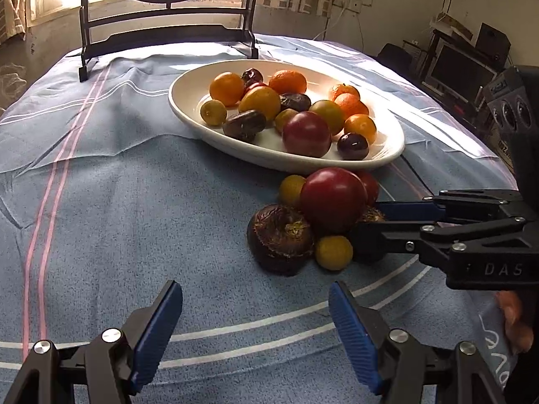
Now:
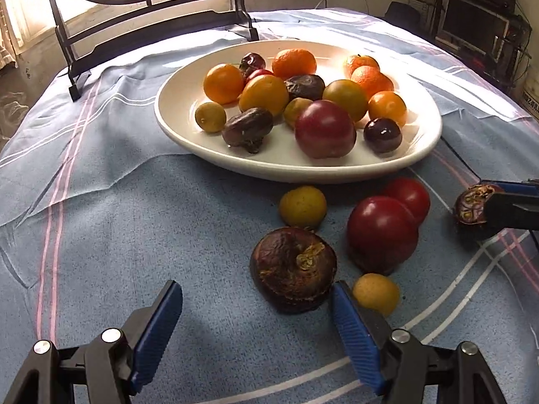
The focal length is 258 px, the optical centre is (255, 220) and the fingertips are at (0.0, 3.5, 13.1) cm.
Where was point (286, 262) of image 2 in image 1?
[276, 222]
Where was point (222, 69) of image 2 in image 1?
[228, 76]
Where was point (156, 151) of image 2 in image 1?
[164, 131]
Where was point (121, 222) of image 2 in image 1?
[125, 182]
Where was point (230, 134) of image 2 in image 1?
[230, 126]
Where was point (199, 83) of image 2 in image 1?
[204, 86]
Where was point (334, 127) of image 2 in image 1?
[315, 133]
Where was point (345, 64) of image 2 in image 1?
[331, 90]
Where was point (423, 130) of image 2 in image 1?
[387, 148]
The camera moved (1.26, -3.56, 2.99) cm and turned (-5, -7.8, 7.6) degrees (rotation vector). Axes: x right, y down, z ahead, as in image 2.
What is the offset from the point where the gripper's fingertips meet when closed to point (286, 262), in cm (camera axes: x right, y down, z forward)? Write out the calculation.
Match in image 1: (276, 222)
Lens distortion: small
Without the rotation = (276, 222) rotated by (5, 7.8, -7.6) degrees = (311, 194)
Disparity in y = 194 - 262 = -68 px
Pixels from centre = 194 - 220 = -26 px
Depth = (focal length * move down - pixels from centre * move ahead) / disparity = (258 * (-3.56) - (-26) * 2.99) / (-68) = (-918.48 - (-77.74)) / (-68) = -840.74 / (-68) = 12.4 cm
Right of the camera = (x - centre x) * depth / focal length = (286 - 255) * 12.4 / 258 = 1.5 cm
Down from the camera = (y - centre y) * depth / focal length = (262 - 220) * 12.4 / 258 = 2.0 cm
From the fingertips = (right, down, depth) - fingertips = (1.5, 2.0, 12.4) - (0.0, 3.5, 13.1) = (1.5, -1.5, -0.7) cm
Between the fingers? maybe
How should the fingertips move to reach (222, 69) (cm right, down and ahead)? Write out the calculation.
Match in image 1: (228, 76)
Lens distortion: large, but it has little effect on this depth
Without the rotation = (228, 76) rotated by (5, 7.8, -7.6) degrees = (241, 49)
Disparity in y = 49 - 69 = -20 px
Pixels from centre = 49 - 220 = -171 px
Depth = (focal length * move down - pixels from centre * move ahead) / disparity = (258 * (-3.56) - (-171) * 2.99) / (-20) = (-918.48 - (-511.29)) / (-20) = -407.19 / (-20) = 20.4 cm
Right of the camera ≈ -3.0 cm
Down from the camera ≈ -13.7 cm
From the fingertips = (right, down, depth) - fingertips = (-3.0, -13.7, 20.4) - (0.0, 3.5, 13.1) = (-3.0, -17.2, 7.3) cm
Between the fingers? no
